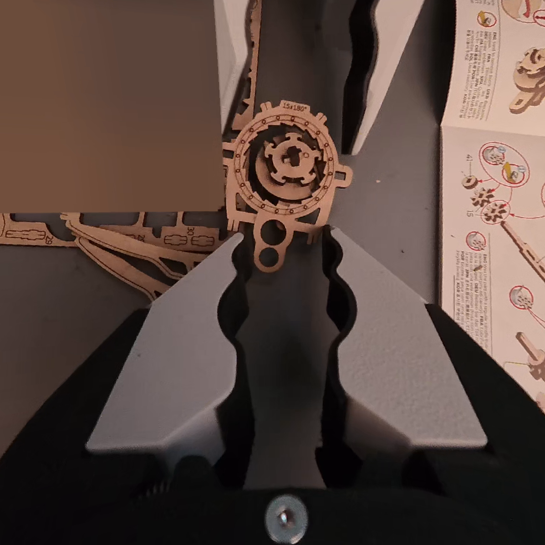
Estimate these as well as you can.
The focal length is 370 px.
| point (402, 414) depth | 7 centimeters |
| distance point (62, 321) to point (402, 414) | 14 centimeters |
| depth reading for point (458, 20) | 16 centimeters |
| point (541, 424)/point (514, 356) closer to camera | point (541, 424) |
